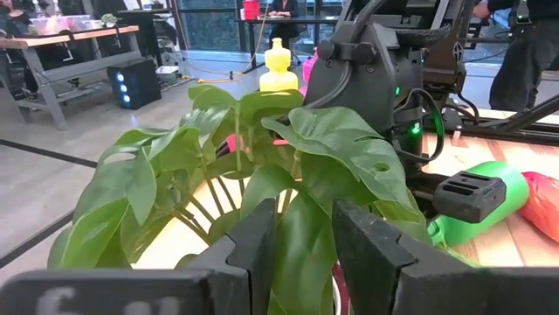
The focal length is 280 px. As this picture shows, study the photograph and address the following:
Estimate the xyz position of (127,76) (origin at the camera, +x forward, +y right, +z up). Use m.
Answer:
(3.337, -1.823, 0.994)

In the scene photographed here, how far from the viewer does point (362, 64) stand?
0.179m

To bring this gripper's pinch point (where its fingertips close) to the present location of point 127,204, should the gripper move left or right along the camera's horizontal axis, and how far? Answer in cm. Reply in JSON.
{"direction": "left", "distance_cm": 7.7}

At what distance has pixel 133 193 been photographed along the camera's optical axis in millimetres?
121

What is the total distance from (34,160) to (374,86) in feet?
10.259

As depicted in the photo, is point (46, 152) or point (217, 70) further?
point (217, 70)

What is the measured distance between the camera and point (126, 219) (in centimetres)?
12.0

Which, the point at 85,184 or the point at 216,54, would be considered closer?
the point at 85,184

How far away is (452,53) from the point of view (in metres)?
0.512

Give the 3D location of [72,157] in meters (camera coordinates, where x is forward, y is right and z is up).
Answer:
(2.450, -1.824, 0.028)

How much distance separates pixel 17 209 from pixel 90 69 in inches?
75.34

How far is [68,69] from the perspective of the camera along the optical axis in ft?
9.562

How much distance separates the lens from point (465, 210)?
210 millimetres

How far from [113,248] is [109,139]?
3.068m

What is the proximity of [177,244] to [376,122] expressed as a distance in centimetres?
29.0

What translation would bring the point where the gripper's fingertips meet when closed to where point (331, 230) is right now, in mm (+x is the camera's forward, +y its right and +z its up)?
(11, 11, -11)

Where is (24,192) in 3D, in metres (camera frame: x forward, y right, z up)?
(1.995, -1.830, -0.233)

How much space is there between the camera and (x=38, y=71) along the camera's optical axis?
270.9cm

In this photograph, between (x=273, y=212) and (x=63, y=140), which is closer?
(x=273, y=212)

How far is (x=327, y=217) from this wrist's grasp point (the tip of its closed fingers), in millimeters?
17

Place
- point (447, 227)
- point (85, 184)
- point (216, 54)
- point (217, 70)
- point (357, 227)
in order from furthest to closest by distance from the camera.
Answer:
point (216, 54) → point (217, 70) → point (85, 184) → point (447, 227) → point (357, 227)

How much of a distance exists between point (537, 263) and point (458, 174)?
18.8 centimetres

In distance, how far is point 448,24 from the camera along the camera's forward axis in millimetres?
209

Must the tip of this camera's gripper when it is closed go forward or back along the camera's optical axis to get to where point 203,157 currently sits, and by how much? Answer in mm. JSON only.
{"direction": "forward", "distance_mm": 33}

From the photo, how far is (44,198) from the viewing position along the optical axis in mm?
1933

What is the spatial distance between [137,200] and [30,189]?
102.43 inches

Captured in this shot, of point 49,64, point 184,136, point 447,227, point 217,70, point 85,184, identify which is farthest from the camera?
point 217,70
